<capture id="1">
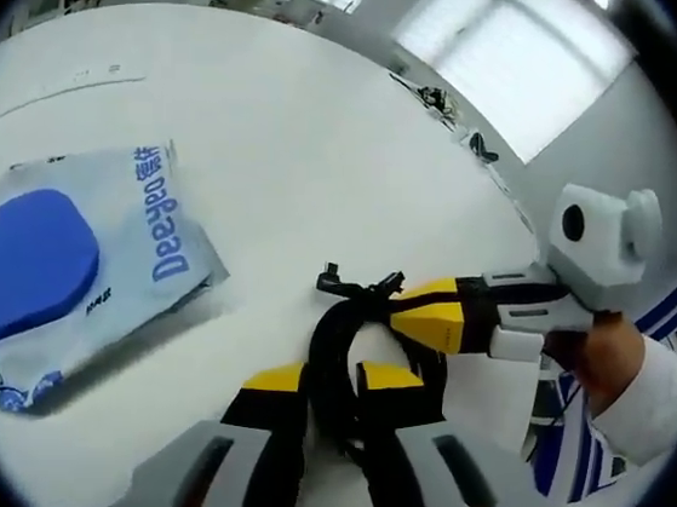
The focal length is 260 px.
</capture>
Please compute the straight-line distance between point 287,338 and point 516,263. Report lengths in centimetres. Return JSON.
{"result_cm": 55.3}
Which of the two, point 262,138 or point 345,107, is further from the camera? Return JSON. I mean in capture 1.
{"result": "point 345,107"}
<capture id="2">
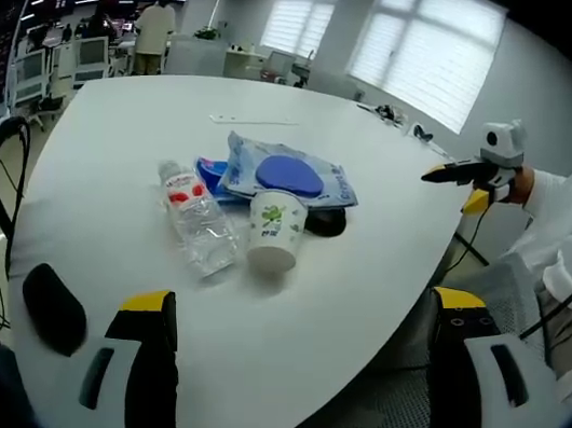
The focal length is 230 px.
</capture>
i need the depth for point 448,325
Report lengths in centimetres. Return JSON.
{"result_cm": 6.6}
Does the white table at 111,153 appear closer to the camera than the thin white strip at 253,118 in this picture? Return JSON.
{"result": true}
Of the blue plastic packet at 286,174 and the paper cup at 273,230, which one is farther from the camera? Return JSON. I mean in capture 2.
{"result": "blue plastic packet"}
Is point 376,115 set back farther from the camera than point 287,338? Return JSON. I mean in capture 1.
{"result": true}
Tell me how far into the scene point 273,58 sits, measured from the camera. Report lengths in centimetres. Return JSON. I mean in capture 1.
{"result_cm": 32.6}
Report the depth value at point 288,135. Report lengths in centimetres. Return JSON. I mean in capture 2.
{"result_cm": 60.2}
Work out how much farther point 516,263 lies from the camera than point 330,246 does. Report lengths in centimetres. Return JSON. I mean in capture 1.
{"result_cm": 29.7}
